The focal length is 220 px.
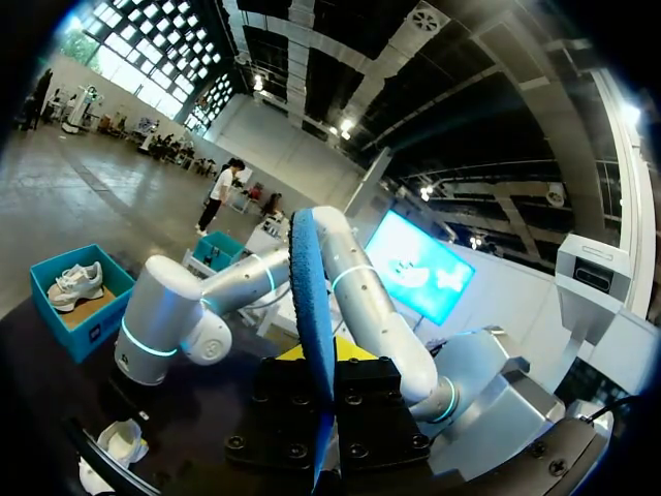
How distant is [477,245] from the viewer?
6429 mm

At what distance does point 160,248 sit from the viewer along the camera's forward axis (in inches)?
93.38

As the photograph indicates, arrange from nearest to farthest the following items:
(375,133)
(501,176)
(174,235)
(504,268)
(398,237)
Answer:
(398,237) → (504,268) → (174,235) → (501,176) → (375,133)

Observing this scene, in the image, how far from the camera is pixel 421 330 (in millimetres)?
3109

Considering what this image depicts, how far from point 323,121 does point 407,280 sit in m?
6.829

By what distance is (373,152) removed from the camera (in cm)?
693.4

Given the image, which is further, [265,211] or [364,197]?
[265,211]

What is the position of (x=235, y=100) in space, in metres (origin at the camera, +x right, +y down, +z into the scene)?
(-3.830, -6.286, 6.803)

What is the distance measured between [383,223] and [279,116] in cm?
761.2

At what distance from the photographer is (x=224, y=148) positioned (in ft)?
23.403

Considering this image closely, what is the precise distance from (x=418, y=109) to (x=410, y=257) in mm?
4098

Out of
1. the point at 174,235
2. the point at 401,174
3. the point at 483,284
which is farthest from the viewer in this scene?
the point at 401,174

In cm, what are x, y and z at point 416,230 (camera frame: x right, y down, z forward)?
(78.7, -19.9, 184.3)

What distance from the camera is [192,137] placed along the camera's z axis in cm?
657.7

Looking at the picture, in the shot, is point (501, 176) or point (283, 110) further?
point (283, 110)

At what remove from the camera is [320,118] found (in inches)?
257.12

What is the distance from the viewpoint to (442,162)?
514.3 cm

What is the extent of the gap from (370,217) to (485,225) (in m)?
4.031

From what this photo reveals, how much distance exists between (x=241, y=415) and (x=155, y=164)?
821.4 centimetres

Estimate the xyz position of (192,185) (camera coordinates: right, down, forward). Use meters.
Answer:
(-4.373, -2.172, 5.797)

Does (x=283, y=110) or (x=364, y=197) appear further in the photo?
(x=283, y=110)

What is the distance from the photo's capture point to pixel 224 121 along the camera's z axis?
22.732ft

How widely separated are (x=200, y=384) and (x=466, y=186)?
693.2cm
